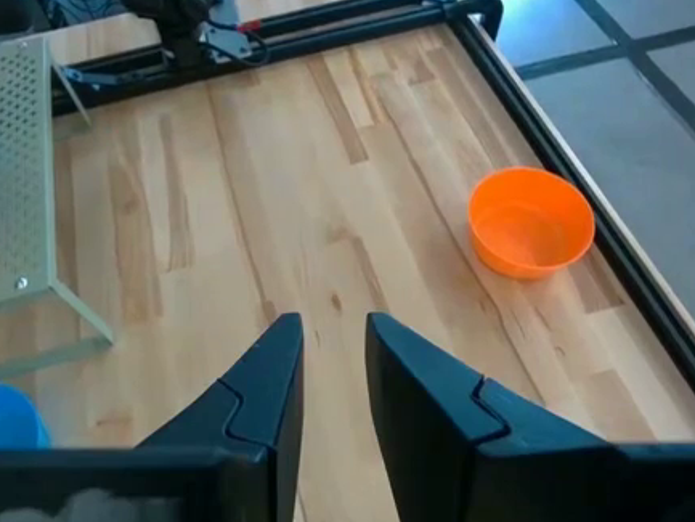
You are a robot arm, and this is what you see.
Which of pixel (191, 392) and pixel (629, 79) is at the front, depth-wise? Answer: pixel (191, 392)
what is distance between pixel (551, 278) and pixel (24, 376)
(Unit: centimeters) Answer: 53.3 cm
What distance separates pixel (609, 65) from the camera? (Unit: centimeters) Answer: 192.2 cm
